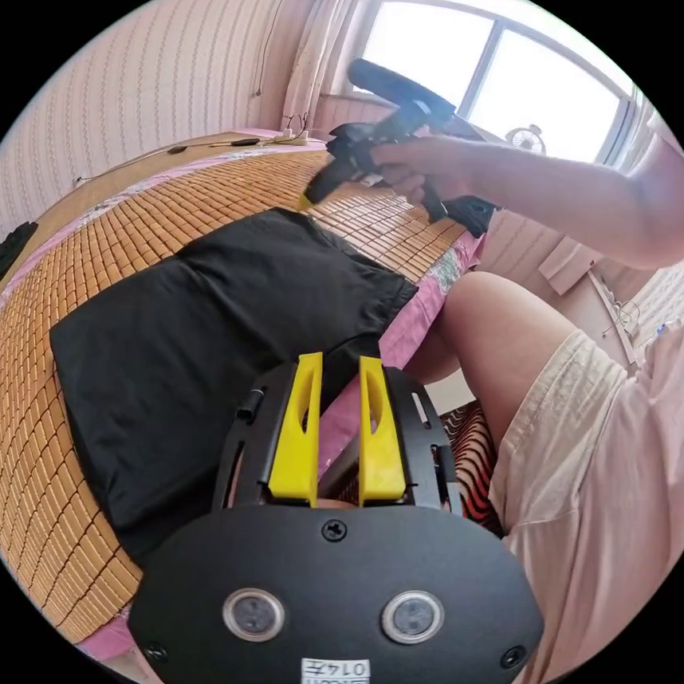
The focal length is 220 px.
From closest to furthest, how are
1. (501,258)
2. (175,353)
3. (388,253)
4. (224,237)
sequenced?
1. (175,353)
2. (224,237)
3. (388,253)
4. (501,258)

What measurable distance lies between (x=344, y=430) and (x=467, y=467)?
0.511 ft

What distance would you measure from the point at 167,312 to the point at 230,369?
0.120 meters

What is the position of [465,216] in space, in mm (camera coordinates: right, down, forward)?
(416, -433, 632)

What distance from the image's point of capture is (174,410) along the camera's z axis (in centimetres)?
17.6

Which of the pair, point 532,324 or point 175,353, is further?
point 532,324

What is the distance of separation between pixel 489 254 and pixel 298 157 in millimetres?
1499

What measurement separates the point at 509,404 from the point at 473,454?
0.249 feet

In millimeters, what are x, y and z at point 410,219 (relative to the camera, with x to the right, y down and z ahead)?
(188, -338, 551)

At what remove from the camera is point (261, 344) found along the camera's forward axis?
0.236 m

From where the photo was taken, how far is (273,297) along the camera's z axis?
10.70 inches

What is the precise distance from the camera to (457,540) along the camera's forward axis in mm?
38

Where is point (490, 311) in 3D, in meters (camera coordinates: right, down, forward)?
(0.239, -0.052, 0.315)

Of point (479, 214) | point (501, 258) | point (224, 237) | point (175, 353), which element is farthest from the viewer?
point (501, 258)

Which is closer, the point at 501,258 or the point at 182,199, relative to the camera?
the point at 182,199

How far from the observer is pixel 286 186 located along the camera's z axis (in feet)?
1.769

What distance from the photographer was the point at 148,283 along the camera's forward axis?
0.239m

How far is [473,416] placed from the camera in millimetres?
269

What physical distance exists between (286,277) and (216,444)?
0.222 meters

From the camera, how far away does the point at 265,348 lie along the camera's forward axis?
9.22 inches

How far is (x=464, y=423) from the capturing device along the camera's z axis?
0.911 ft

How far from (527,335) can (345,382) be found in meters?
0.260
